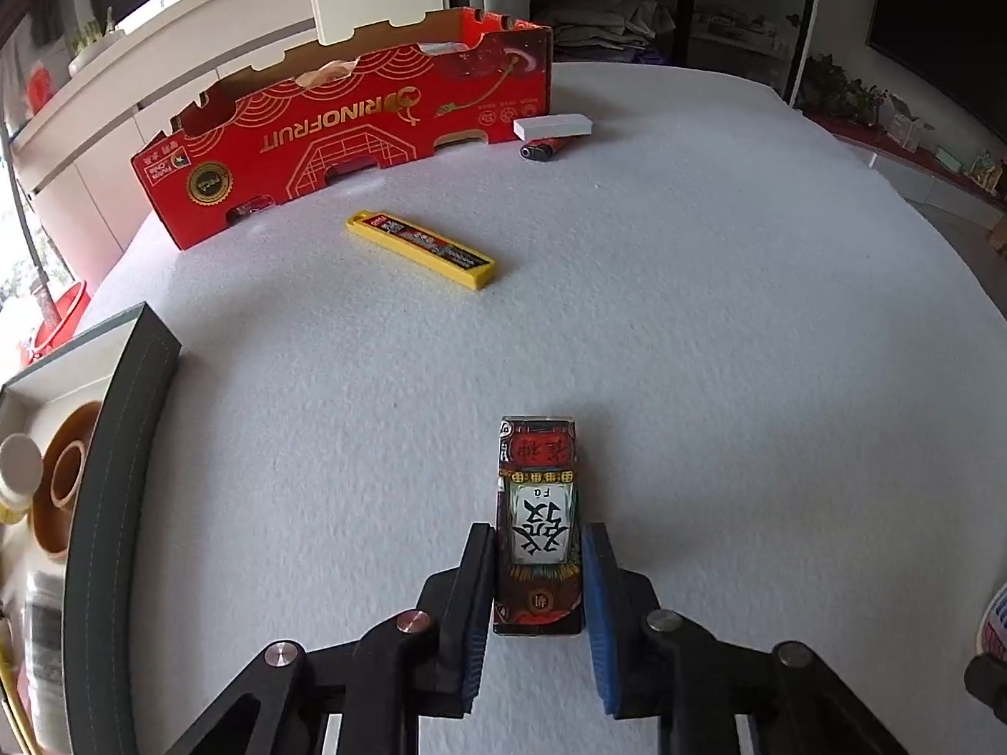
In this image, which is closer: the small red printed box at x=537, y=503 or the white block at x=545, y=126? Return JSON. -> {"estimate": "small red printed box"}
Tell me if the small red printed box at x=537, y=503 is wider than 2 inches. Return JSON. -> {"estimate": false}
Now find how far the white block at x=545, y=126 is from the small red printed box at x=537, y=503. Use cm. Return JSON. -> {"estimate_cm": 25}
